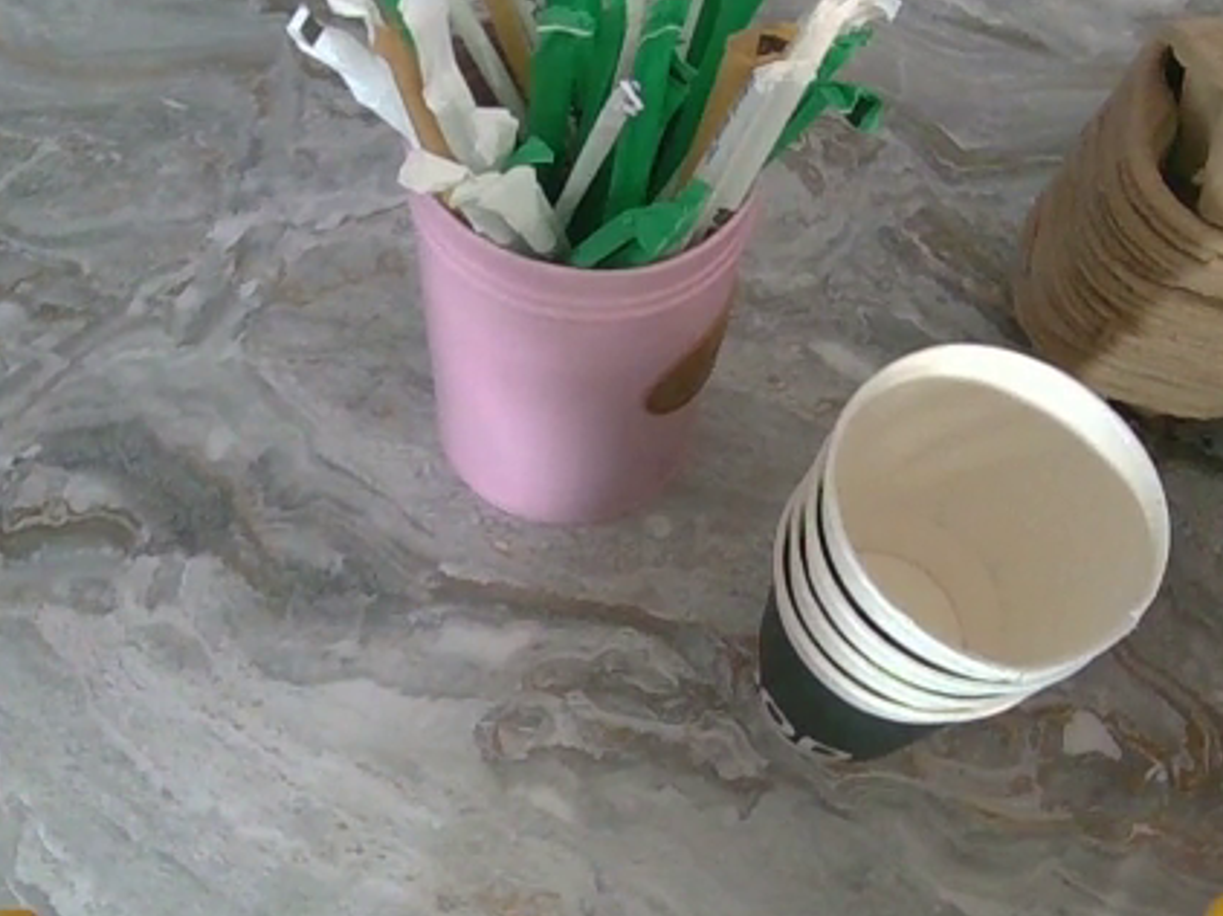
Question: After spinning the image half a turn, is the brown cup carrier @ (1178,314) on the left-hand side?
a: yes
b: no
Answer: a: yes

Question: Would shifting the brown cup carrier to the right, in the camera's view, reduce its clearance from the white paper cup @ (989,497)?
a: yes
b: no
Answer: b: no

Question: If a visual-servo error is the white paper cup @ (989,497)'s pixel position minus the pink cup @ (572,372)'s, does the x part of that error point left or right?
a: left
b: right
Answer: b: right

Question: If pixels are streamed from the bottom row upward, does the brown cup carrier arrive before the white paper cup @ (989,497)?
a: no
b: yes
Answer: a: no

